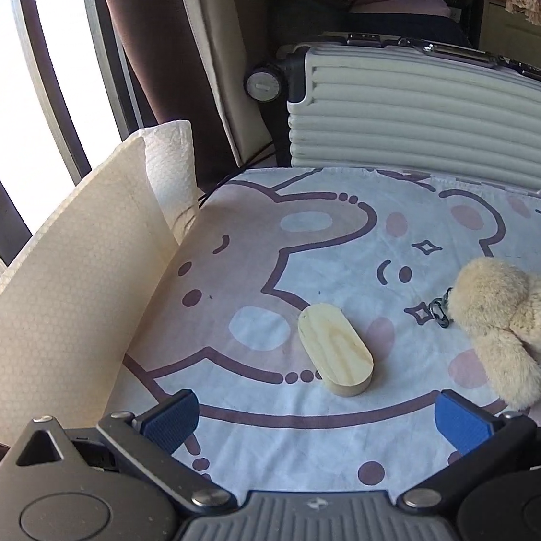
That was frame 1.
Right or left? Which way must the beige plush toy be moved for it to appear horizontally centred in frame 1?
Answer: Left.
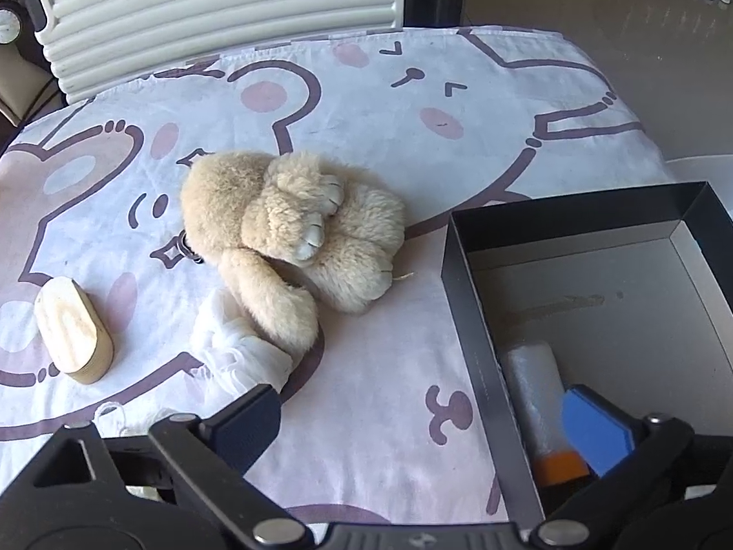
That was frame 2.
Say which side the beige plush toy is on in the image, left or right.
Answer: Left.
